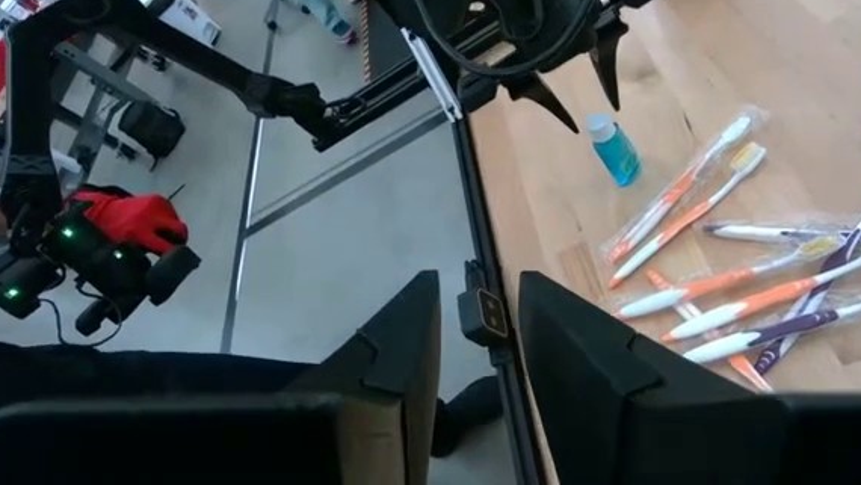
Query: Suppose the image is mirrored so that its top and bottom trade places. Is the handle at pixel (805, 324) then on the right or left side?
[A] left [B] right
Result: [B] right
Query: Would the pale toothbrush at pixel (819, 248) have a smaller row number than the handle at pixel (805, 324) in an image array where row 0 is the top?
[A] yes [B] no
Result: [A] yes
